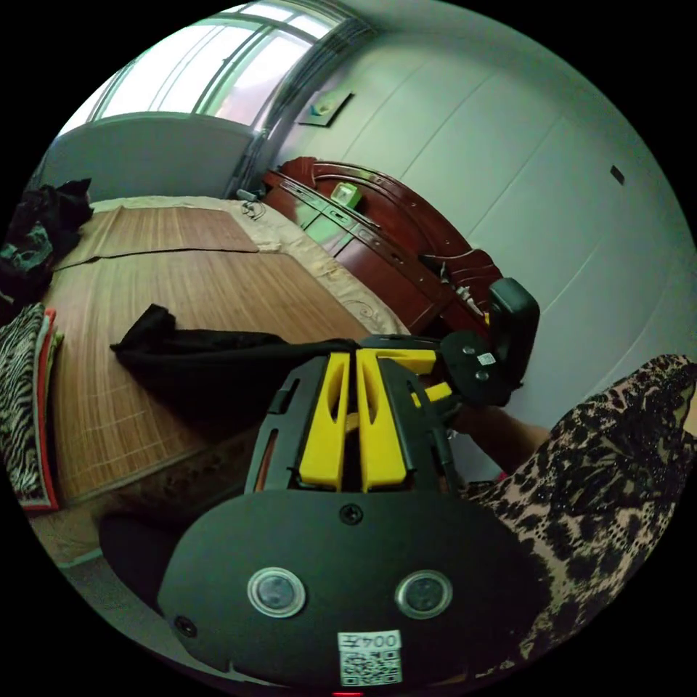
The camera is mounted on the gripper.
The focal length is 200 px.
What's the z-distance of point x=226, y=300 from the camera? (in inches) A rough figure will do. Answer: 22 inches
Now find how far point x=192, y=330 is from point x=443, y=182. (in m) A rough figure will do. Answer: 1.55 meters
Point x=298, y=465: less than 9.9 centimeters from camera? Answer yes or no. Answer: yes
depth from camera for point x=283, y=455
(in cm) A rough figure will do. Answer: 7 centimeters
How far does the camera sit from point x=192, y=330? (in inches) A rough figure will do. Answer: 16 inches
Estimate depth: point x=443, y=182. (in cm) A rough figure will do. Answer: 96 centimeters
